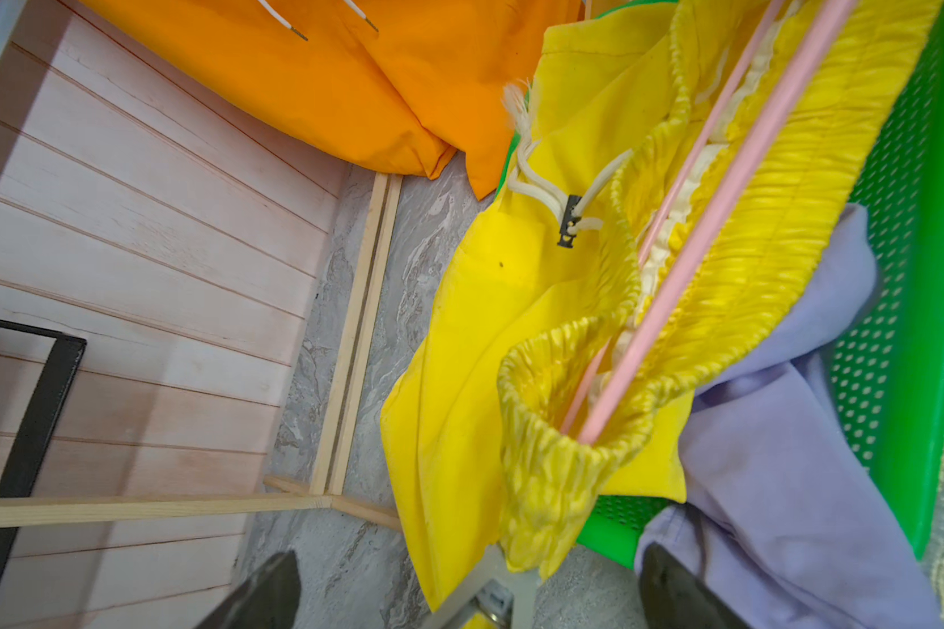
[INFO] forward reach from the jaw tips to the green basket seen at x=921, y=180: 15 cm
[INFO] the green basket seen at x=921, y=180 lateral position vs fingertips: 23 cm to the right
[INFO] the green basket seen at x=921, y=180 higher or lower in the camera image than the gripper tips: higher
